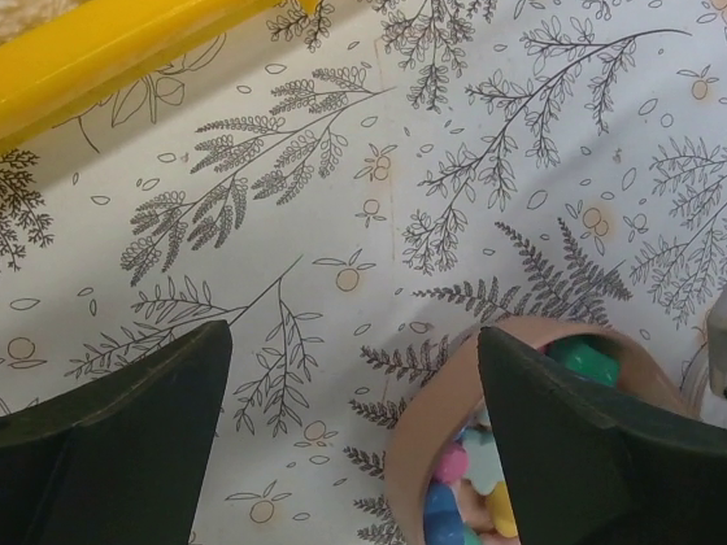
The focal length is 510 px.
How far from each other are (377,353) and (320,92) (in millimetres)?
95

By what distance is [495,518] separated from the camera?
184mm

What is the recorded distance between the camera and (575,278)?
20.9 centimetres

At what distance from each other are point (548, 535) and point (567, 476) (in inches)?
0.67

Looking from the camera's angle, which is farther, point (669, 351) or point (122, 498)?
point (669, 351)

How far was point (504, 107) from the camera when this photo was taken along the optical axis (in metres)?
0.197

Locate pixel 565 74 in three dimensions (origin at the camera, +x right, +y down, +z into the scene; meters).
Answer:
(0.081, -0.079, 0.204)

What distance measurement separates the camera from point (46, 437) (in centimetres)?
6.6

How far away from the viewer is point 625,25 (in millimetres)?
210

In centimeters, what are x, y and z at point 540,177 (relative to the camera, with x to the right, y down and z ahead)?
(7.0, -3.8, 20.3)

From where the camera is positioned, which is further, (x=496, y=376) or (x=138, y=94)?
(x=138, y=94)

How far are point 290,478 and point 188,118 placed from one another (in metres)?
0.129

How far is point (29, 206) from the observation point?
0.156 metres

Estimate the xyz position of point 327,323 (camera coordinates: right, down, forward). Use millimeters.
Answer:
(-13, 18, 183)

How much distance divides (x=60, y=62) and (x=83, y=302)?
8.5 cm

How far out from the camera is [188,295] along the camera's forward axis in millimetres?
170

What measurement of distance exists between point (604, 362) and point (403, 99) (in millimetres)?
120

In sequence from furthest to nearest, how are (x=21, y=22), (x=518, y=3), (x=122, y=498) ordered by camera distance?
(x=518, y=3)
(x=21, y=22)
(x=122, y=498)

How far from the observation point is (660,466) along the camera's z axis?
61 mm

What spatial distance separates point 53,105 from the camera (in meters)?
0.108

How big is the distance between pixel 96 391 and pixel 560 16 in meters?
0.209

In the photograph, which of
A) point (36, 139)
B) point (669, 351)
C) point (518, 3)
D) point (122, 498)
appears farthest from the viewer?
point (669, 351)
